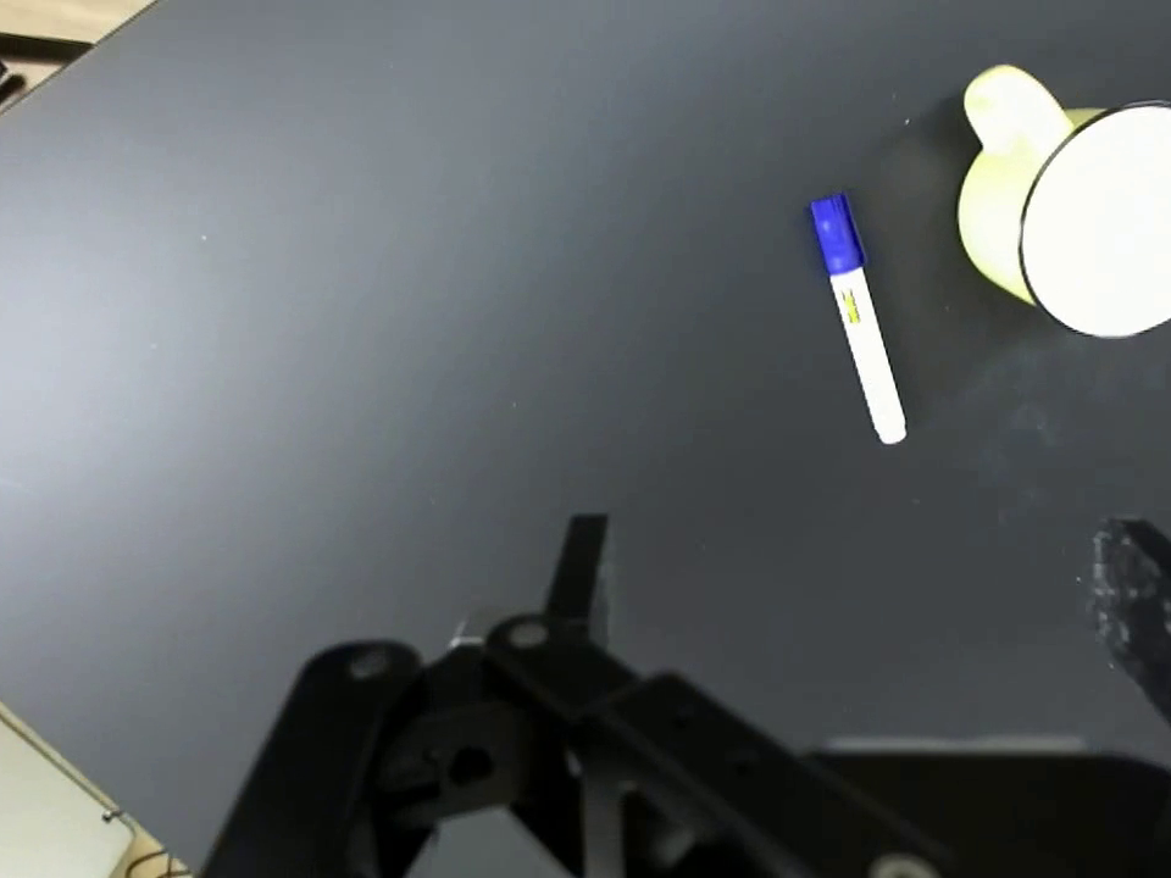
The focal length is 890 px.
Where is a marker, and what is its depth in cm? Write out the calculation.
Location: (828, 211)
Edges: (827, 198), (896, 442)
Size in the image = sqrt((896 - 827)^2 + (442 - 198)^2) = 254 px
Physical size: about 13.2 cm
Distance from the camera = focal length * physical size / size in the image = 890 * 13.2 / 254 = 46.3 cm
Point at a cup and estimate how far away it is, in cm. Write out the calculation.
Location: (1100, 209)
Edges: (1063, 325), (1114, 109)
Size in the image = sqrt((1114 - 1063)^2 + (325 - 109)^2) = 222 px
Physical size: about 8.5 cm
Distance from the camera = focal length * physical size / size in the image = 890 * 8.5 / 222 = 34.1 cm
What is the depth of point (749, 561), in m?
0.505
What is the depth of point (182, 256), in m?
0.419
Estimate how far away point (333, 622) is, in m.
0.494
